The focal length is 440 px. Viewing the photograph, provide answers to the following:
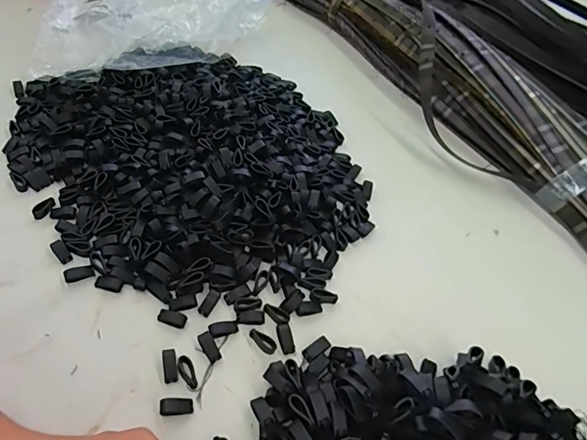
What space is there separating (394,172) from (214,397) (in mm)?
319

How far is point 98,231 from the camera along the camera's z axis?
0.38 m

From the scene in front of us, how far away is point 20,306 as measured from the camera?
1.070ft

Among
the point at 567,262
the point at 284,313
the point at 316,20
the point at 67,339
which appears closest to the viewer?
the point at 67,339

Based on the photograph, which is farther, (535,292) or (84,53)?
(84,53)

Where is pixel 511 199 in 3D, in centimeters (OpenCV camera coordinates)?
(24.1, -2.5, 53.7)

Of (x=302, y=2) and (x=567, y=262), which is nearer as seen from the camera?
(x=567, y=262)

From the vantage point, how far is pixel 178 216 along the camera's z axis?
395 mm

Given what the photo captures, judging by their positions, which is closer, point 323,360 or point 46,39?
point 323,360

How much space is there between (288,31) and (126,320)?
0.53 metres

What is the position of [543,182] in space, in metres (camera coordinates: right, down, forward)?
(0.264, -0.043, 0.515)

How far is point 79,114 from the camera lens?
44.4cm

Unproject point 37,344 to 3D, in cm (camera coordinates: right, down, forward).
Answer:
(-19.3, 9.4, 31.5)

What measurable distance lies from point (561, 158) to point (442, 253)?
174 millimetres

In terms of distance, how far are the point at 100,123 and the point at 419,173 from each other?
1.196ft

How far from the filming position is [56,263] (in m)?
0.35

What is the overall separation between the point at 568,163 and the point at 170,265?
426 mm

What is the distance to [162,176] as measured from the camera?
41.6 cm

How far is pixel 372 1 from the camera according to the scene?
648mm

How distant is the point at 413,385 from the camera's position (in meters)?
0.33

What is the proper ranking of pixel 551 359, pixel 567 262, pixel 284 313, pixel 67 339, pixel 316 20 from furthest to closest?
pixel 316 20 → pixel 567 262 → pixel 551 359 → pixel 284 313 → pixel 67 339

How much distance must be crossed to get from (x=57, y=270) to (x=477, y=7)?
0.75m

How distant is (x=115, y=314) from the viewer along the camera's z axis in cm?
34.4
